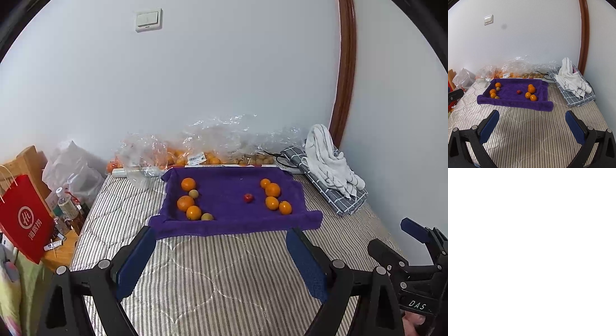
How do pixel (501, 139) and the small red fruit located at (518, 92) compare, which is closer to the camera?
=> pixel (501, 139)
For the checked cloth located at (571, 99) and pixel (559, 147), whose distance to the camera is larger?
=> the checked cloth located at (571, 99)
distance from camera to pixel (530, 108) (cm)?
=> 35.5 centimeters
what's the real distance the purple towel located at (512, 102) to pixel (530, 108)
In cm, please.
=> 8.5 centimeters
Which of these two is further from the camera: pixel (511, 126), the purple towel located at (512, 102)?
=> the purple towel located at (512, 102)
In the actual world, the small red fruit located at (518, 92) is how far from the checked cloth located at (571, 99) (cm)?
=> 28.3 centimeters
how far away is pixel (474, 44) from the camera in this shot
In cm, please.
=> 53.0 centimeters
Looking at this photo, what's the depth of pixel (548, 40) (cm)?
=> 54.5 centimeters
